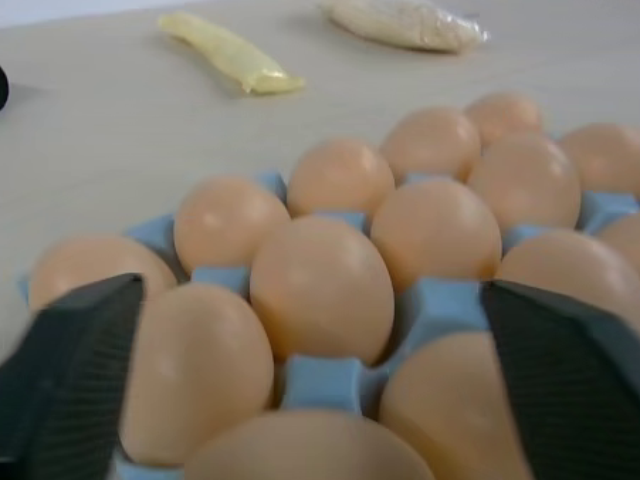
From this vantage point, how far off is point (x=258, y=226) (m)? 0.173m
Work out how far point (x=555, y=325) is from the camera's viewpoint. [m] 0.080m
Report the depth value at point (x=505, y=374). [m] 0.095m
How far does the camera sit from point (x=119, y=334) (m)? 0.087m
From where this photo was taken, how far away is point (x=622, y=212) (m)? 0.202m
